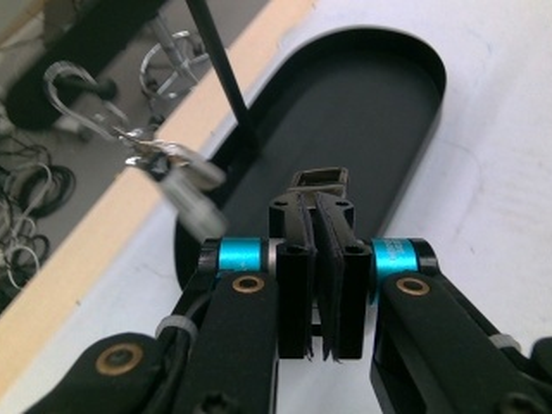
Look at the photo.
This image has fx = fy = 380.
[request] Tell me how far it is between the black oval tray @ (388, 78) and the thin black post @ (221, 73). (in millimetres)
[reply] 171 millimetres
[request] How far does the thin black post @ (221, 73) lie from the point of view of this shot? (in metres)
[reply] 0.267 metres
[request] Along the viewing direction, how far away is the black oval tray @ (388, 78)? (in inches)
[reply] 13.9 inches
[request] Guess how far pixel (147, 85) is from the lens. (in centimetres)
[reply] 136.8 centimetres
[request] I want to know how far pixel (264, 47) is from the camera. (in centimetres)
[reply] 44.5 centimetres
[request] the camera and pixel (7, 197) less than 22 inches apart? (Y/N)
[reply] N
